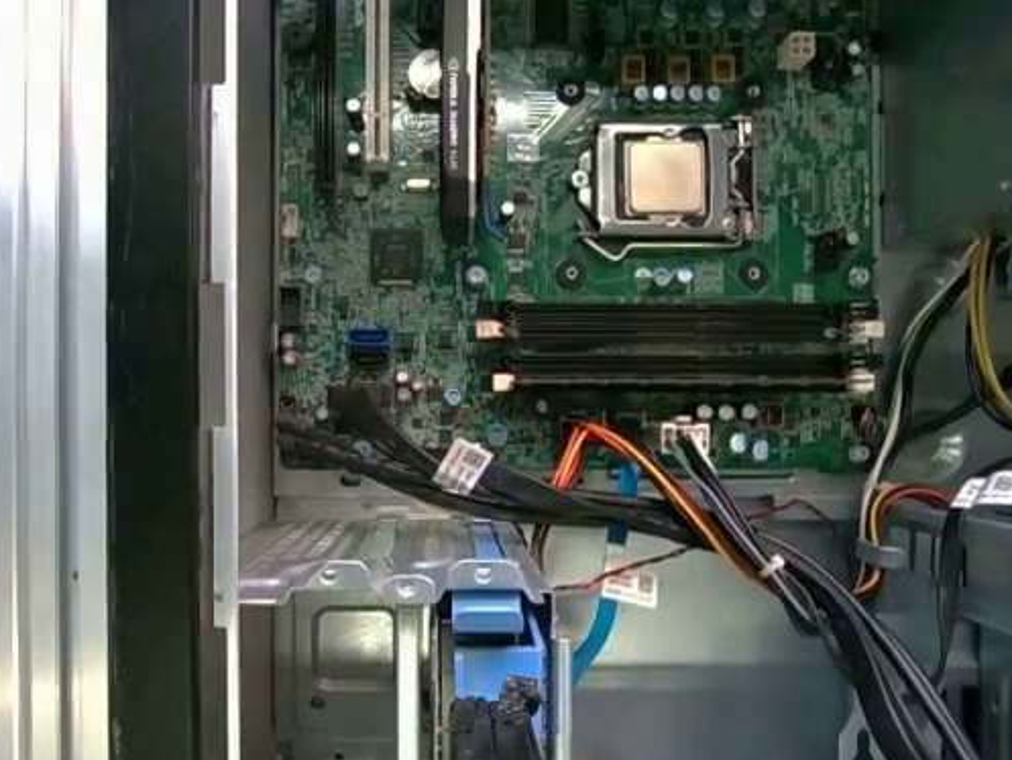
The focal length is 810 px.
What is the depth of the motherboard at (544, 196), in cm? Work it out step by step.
Real span ≈ 24.3 cm
Opposite edges: (282, 196), (874, 196)
Span in pixels = 874 - 282 = 592 px
Depth = focal length × real span / span in pixels = 810 × 24.3 / 592 = 33.2 cm
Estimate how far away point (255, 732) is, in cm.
30.1
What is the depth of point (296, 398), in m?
0.323
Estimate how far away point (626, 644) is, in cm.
34.8
